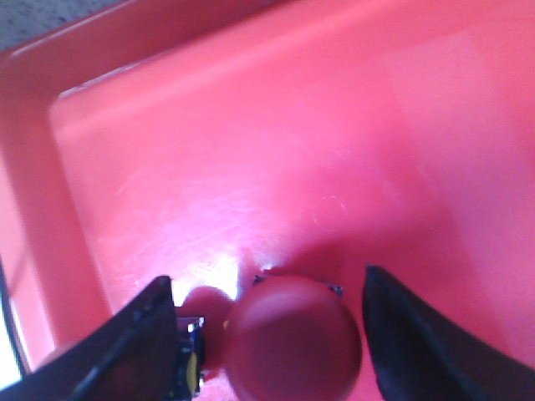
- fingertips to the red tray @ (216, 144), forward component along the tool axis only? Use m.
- 0.097 m
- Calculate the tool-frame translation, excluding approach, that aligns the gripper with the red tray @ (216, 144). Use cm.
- 2.7 cm left / 2.2 cm up
